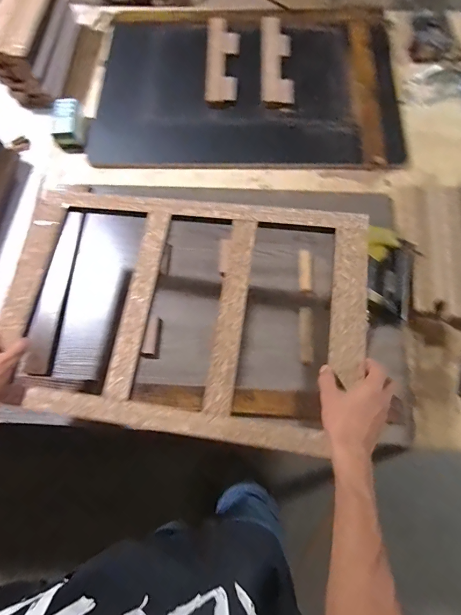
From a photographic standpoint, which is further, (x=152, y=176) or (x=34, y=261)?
(x=152, y=176)

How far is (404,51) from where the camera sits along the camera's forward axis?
95.5cm

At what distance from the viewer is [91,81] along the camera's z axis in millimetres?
942

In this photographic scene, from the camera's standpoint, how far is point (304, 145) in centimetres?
88.0

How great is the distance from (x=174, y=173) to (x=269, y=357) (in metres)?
0.516

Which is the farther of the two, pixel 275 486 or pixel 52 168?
pixel 275 486

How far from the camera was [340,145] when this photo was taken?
2.823 ft

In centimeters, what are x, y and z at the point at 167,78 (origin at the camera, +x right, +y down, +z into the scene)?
(-17.2, -62.4, 95.8)

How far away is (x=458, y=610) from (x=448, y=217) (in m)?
1.676

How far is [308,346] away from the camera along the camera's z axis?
70.2 centimetres

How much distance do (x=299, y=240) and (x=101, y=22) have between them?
3.032 feet

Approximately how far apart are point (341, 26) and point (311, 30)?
3.32 inches

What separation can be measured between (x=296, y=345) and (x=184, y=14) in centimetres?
97.2

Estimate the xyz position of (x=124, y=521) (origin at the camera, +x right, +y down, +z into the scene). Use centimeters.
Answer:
(-25.3, 51.0, 83.5)

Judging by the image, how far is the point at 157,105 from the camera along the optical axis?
941 mm

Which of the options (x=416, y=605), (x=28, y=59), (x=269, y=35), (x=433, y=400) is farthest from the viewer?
(x=416, y=605)

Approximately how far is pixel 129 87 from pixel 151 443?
95.2 cm

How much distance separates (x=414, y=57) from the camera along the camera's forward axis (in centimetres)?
94.0

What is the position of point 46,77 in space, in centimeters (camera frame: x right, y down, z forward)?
(-45.7, -57.1, 87.1)

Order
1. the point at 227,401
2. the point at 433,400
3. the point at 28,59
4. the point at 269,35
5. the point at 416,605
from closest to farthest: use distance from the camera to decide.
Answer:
the point at 227,401
the point at 433,400
the point at 28,59
the point at 269,35
the point at 416,605

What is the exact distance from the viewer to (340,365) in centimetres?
49.8

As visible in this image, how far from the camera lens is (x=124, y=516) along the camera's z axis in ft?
2.758

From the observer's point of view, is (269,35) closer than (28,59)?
No
